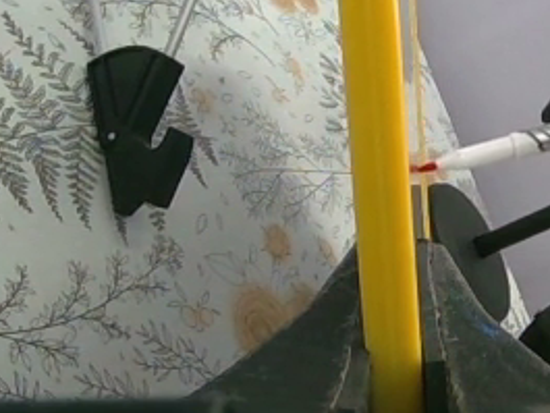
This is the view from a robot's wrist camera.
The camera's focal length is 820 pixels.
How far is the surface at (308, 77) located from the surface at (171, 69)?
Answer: 20.0 cm.
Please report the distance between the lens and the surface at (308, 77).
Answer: 53.3 cm.
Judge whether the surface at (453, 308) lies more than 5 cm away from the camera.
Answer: Yes.
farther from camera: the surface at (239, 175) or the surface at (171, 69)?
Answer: The surface at (239, 175).
